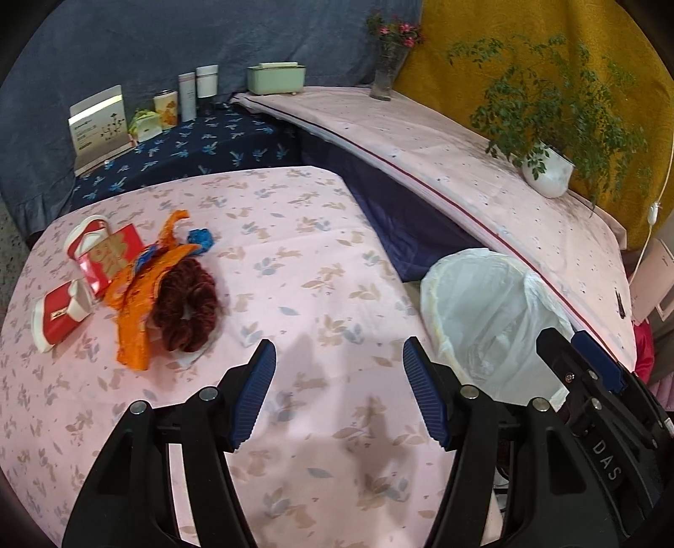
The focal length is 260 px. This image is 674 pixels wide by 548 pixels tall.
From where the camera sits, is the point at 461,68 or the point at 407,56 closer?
the point at 461,68

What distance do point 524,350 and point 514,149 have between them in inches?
21.15

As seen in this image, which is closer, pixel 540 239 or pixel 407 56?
pixel 540 239

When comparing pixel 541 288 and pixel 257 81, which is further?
pixel 257 81

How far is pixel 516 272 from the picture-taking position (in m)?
0.336

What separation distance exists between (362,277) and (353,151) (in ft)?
1.092

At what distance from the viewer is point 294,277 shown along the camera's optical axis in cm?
28.4

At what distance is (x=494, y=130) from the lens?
51.9 cm

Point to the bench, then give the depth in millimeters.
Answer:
(319, 261), 303 millimeters

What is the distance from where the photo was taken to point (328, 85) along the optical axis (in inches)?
38.22

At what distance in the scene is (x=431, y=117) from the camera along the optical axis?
840 millimetres

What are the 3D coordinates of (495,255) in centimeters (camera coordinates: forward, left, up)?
(33.9, -23.6, 2.7)

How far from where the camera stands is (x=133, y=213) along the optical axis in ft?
1.034

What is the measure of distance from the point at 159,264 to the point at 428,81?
47.97 inches

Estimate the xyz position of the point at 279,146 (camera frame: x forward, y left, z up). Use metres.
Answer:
(0.735, 0.186, 0.403)

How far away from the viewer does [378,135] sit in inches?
20.01

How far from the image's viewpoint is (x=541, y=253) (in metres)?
0.338

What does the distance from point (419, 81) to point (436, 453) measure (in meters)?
1.289
